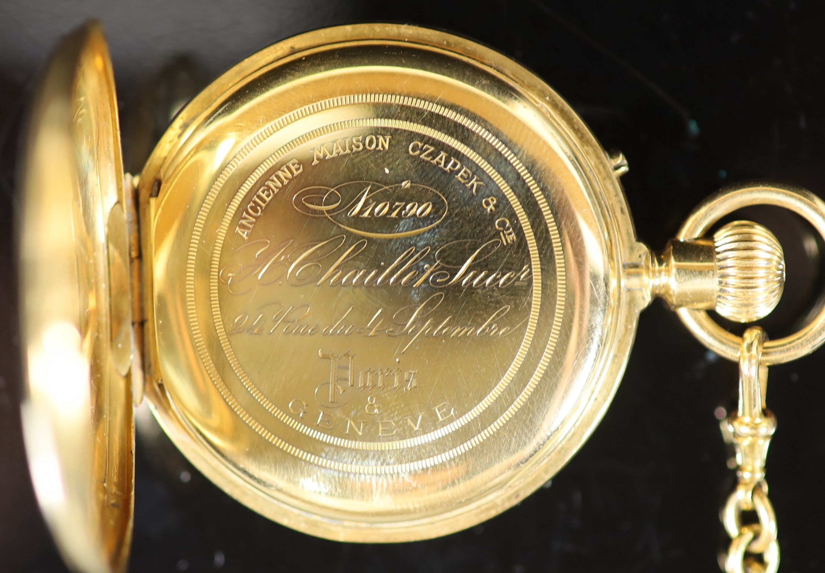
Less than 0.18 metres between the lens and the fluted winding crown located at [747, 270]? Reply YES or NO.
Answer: YES
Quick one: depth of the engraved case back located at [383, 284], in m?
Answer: The camera is 0.080 metres from the engraved case back located at [383, 284].
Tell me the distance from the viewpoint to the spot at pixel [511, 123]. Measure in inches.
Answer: It's about 3.1 inches away.
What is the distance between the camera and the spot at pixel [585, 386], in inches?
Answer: Depth: 3.2 inches.
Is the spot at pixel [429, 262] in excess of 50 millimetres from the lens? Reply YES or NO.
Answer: YES
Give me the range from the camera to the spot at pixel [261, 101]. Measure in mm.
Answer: 77 millimetres.
